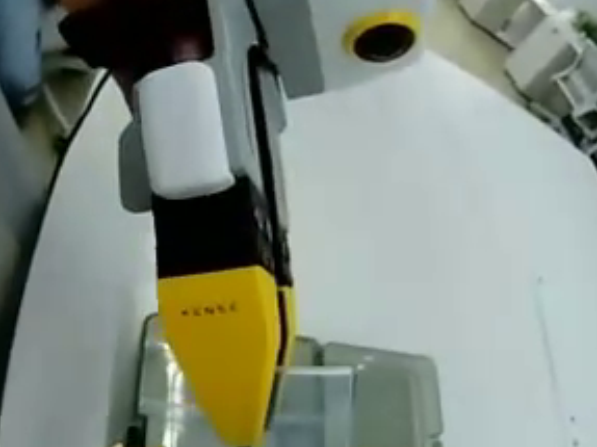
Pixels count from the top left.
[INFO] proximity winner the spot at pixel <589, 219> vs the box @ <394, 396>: box @ <394, 396>
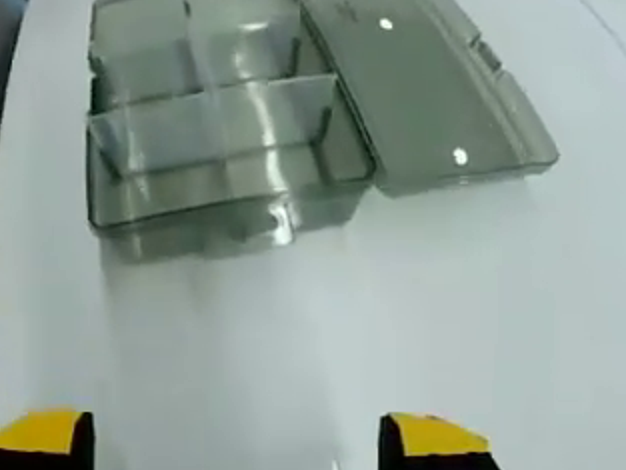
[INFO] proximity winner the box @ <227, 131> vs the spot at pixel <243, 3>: box @ <227, 131>
